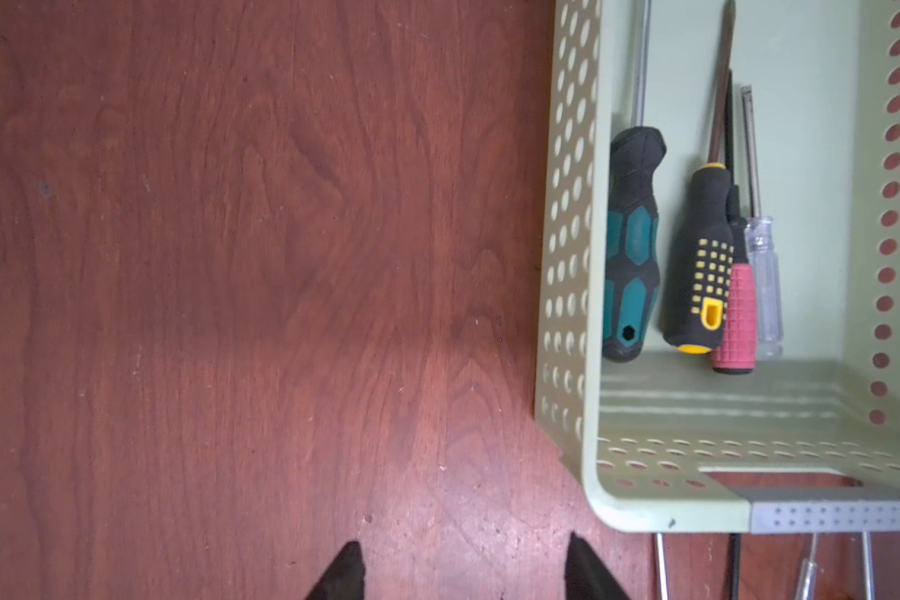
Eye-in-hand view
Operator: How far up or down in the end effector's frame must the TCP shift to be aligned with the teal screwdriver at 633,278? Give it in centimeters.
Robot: 2.1 cm up
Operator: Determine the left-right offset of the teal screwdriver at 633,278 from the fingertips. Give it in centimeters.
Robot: 7.6 cm right
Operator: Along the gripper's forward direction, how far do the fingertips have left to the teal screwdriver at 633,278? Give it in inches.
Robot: 4.5 in
